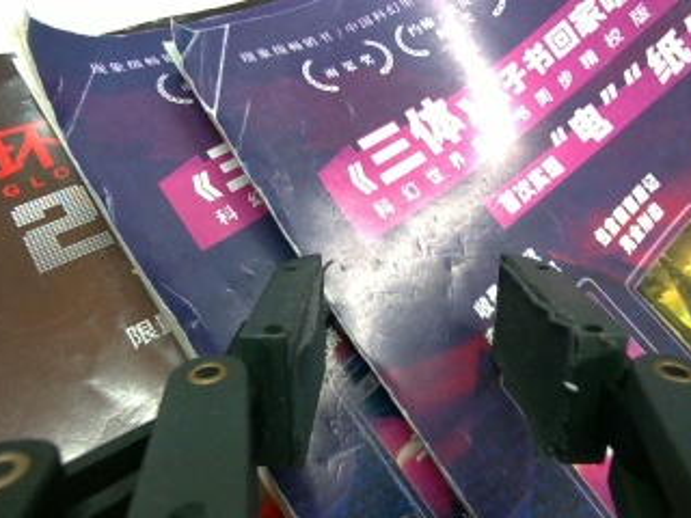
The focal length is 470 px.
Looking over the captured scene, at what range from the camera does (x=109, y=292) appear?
118 millimetres

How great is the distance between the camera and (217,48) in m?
0.143

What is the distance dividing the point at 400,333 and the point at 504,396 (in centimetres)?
2.8

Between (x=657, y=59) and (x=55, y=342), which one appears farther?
(x=657, y=59)

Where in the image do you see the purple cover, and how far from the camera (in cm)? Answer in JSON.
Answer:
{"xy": [521, 162], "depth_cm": 13.8}

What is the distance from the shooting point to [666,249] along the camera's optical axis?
0.132 metres

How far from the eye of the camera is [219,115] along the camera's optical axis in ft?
0.438

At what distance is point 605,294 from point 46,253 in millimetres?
147

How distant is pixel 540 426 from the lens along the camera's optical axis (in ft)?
0.246

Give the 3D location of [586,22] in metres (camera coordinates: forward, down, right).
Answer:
(0.153, -0.080, 0.081)

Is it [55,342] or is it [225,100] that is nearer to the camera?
[55,342]

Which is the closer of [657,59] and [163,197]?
[163,197]

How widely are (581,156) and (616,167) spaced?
0.037ft

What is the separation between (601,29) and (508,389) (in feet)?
0.425

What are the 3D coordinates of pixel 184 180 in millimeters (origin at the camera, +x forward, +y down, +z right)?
(127, -21, -42)

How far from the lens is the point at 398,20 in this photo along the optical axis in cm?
15.6

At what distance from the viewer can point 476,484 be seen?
100 millimetres

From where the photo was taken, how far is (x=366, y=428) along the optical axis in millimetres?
103
